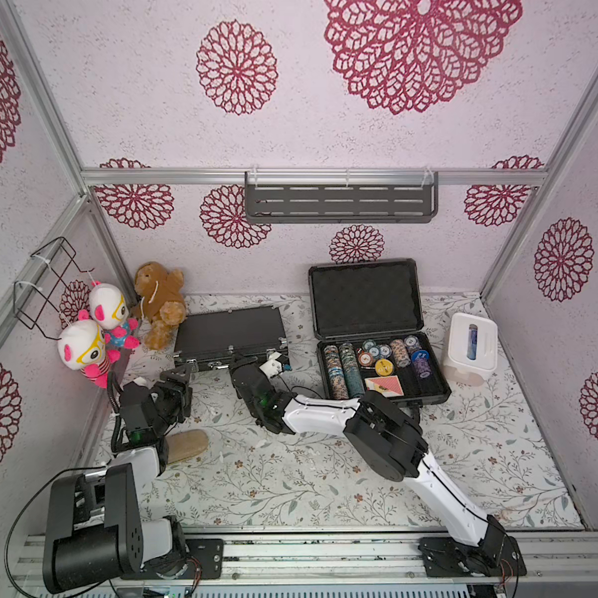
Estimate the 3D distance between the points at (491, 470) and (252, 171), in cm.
92.3
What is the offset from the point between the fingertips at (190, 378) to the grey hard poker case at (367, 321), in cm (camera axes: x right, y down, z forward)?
46.8, -14.5, 18.4
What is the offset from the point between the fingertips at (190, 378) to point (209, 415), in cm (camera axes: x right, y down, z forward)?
3.3, 10.5, 6.3
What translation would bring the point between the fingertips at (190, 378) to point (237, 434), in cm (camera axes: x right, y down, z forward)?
11.1, 14.5, 3.2
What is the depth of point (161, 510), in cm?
82.2
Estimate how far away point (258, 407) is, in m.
0.765
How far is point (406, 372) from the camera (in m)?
1.038
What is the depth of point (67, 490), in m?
0.453
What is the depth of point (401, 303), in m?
1.099
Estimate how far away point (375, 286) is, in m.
1.098
